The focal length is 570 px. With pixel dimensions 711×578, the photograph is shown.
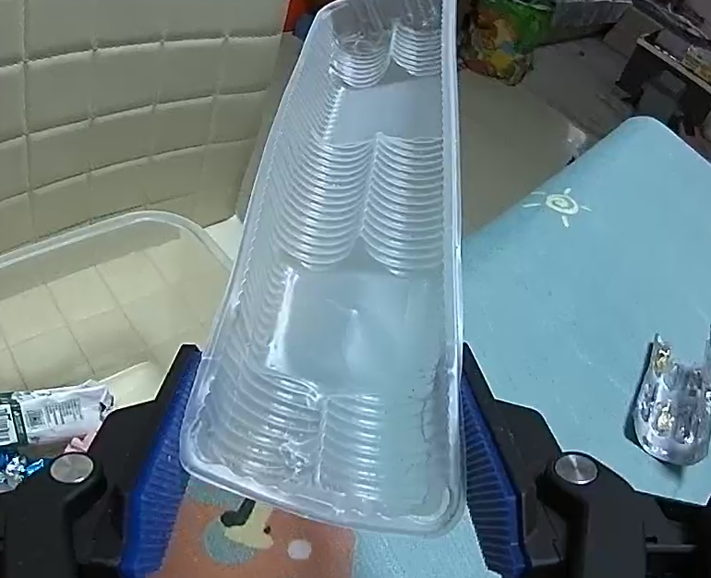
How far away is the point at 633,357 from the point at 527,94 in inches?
97.55

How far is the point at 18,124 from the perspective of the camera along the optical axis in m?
0.39

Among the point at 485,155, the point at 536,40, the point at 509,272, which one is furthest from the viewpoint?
the point at 536,40

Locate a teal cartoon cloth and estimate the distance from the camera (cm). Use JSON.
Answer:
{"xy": [584, 280], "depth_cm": 28.9}

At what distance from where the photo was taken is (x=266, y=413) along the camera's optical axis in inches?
4.84

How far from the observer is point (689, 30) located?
12.583 feet

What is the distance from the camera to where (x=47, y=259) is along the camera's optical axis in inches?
14.76

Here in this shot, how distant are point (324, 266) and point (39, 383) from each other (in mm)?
433

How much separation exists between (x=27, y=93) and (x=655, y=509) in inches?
18.31

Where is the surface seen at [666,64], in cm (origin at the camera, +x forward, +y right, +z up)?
(261.2, 172.6, 117.4)

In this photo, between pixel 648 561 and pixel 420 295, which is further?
pixel 420 295

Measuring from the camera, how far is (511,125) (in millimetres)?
2168

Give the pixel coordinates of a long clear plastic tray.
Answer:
(352, 242)

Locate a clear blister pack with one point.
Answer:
[677,400]

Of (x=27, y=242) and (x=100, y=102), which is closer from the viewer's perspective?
(x=100, y=102)

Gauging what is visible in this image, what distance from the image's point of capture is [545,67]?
281.5cm

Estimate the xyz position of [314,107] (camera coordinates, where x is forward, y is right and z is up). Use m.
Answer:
(0.177, -0.013, 0.058)

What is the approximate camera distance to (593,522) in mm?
68

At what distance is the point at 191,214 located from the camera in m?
0.62

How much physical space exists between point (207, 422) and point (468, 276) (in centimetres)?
17.1
